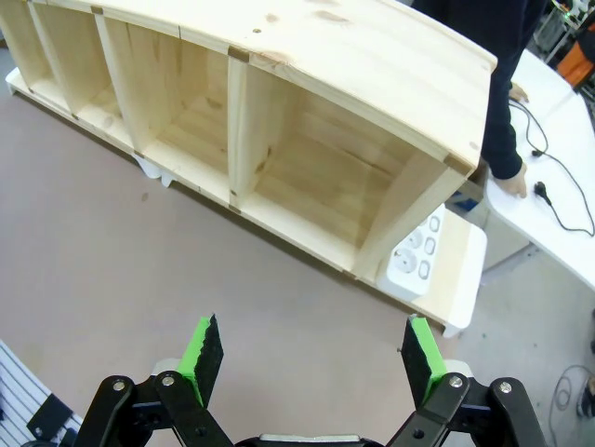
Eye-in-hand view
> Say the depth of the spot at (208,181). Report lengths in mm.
488 mm
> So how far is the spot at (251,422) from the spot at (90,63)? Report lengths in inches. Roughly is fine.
25 in
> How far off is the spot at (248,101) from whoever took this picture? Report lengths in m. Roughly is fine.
0.30 m
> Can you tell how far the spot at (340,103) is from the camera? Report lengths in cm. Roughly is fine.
25 cm
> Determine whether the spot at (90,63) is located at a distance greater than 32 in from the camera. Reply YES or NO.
NO
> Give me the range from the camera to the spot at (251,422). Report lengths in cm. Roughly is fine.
42 cm
